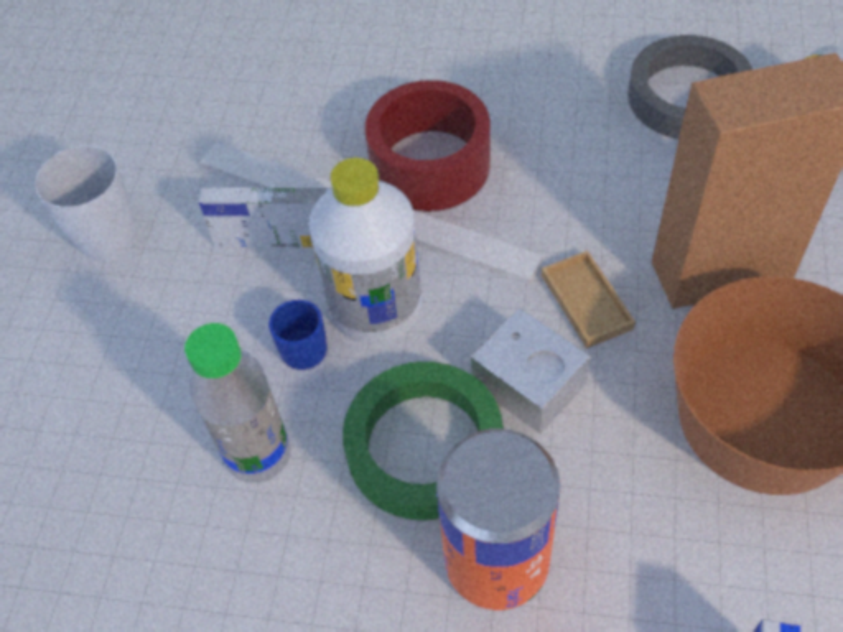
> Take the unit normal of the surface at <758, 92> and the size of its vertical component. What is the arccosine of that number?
0 degrees
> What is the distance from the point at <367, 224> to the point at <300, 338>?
13.1 cm
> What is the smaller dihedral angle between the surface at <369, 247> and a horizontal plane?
53 degrees
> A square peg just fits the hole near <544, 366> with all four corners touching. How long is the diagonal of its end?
2.6 cm
